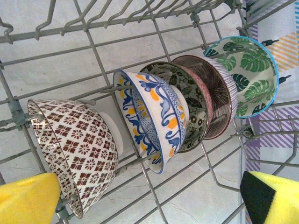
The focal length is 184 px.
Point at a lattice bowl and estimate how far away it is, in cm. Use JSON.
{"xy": [74, 149], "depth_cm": 13.0}
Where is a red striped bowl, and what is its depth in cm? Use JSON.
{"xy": [212, 93], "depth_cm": 20.9}
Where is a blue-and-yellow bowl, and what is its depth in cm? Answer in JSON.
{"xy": [151, 117], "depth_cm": 15.2}
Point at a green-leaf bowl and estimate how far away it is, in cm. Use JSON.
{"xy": [247, 74], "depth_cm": 29.8}
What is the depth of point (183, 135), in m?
0.183
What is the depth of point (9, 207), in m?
0.062
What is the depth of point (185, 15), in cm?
36.9
